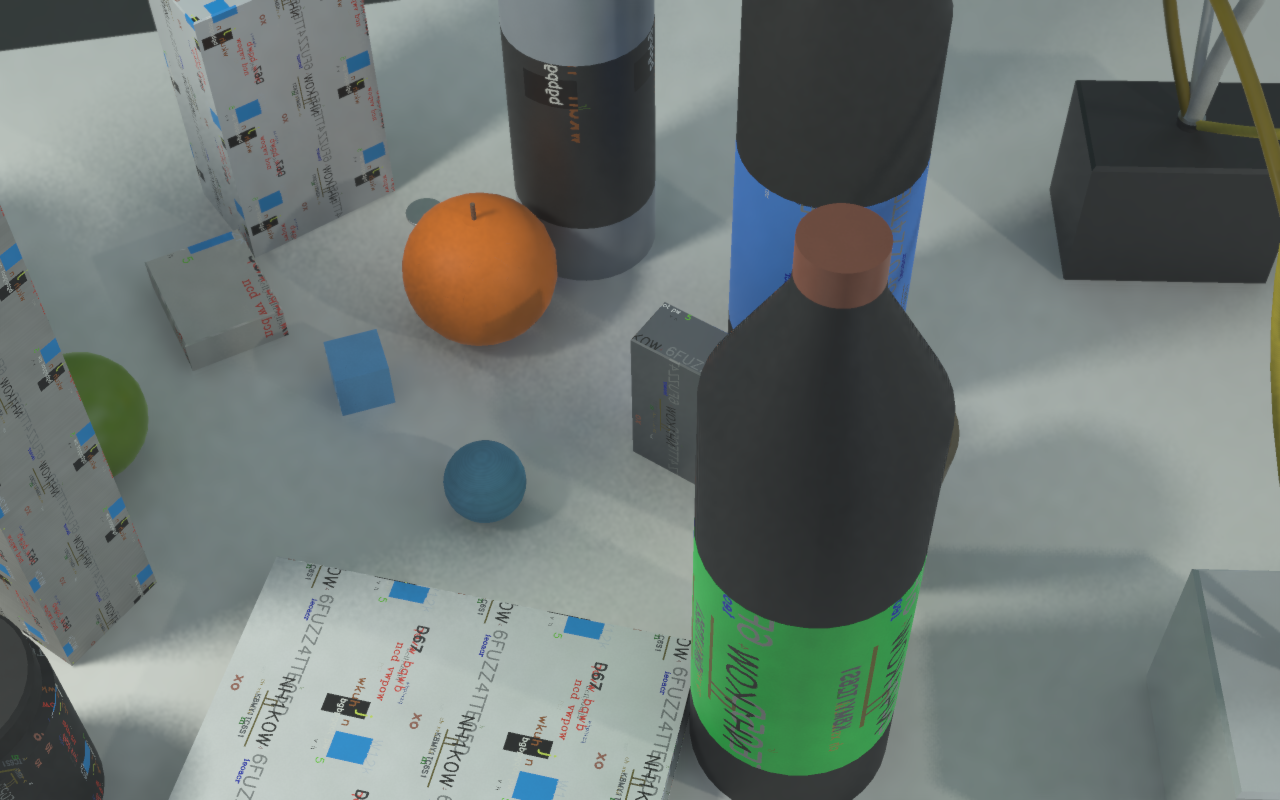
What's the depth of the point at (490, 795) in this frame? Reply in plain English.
The distance from the camera to the point at (490, 795) comes out to 28.7 inches.
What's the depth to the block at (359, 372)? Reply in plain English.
Seen from the camera, the block at (359, 372) lies at a depth of 34.4 inches.
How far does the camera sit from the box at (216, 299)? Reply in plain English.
The box at (216, 299) has a depth from the camera of 36.0 inches.
